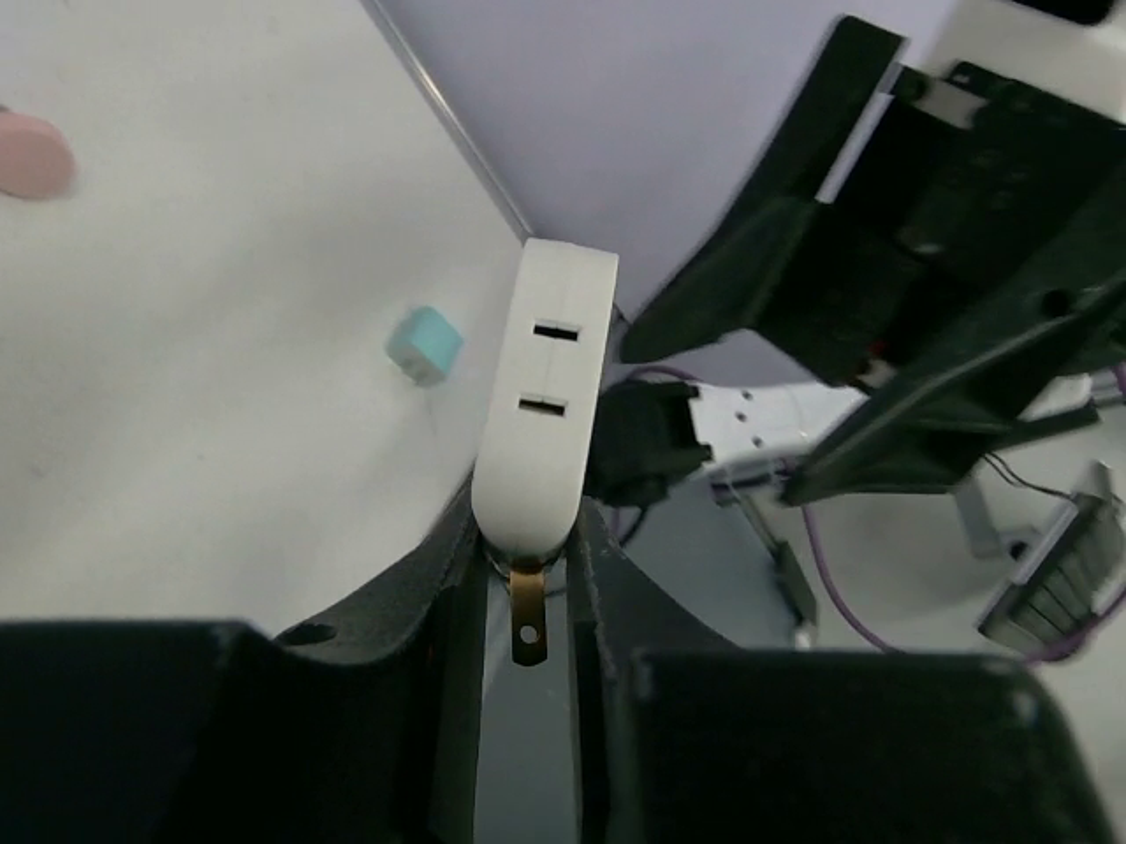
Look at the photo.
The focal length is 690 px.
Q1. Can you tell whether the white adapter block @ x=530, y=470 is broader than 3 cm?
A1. no

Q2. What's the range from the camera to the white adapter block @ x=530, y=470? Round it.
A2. 11 cm

